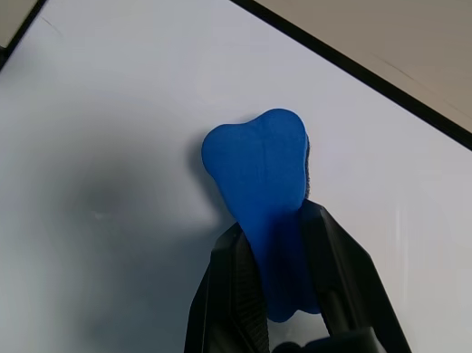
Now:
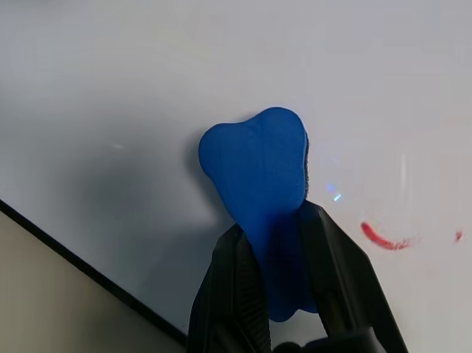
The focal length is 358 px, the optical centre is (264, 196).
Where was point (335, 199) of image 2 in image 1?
hidden
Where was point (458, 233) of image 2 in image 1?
hidden
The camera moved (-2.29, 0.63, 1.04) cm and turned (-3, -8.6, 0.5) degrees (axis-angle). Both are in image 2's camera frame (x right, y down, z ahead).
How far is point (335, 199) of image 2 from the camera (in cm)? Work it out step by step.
Match in image 1: hidden, so can't triangulate
Estimated depth ≈ 15.3 cm
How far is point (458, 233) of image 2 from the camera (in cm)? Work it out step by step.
Match in image 1: hidden, so can't triangulate
Estimated depth ≈ 14.7 cm
